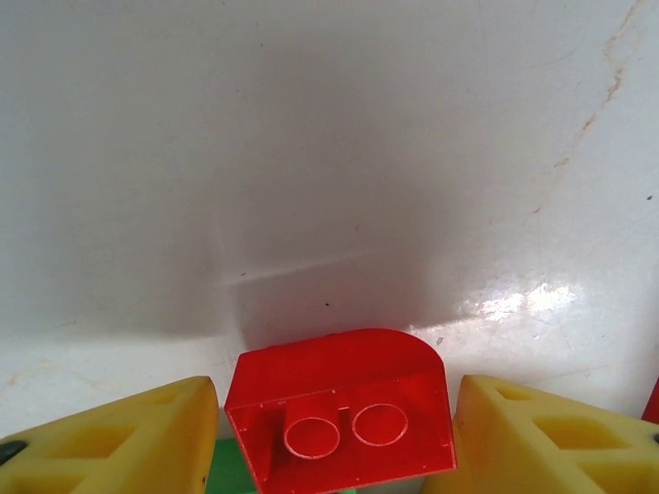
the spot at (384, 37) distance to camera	3.3 in.
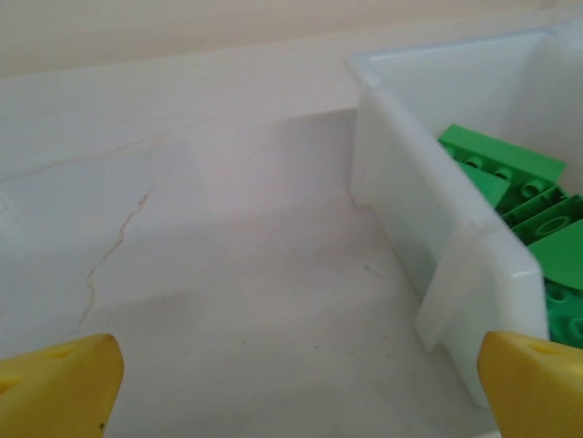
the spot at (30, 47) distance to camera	14.6 in.
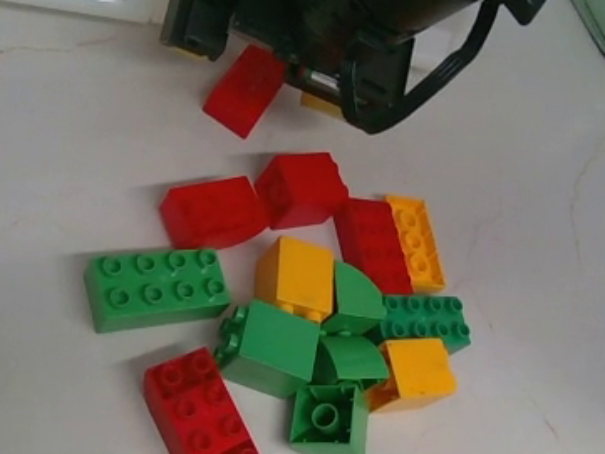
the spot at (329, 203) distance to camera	14.8 in.
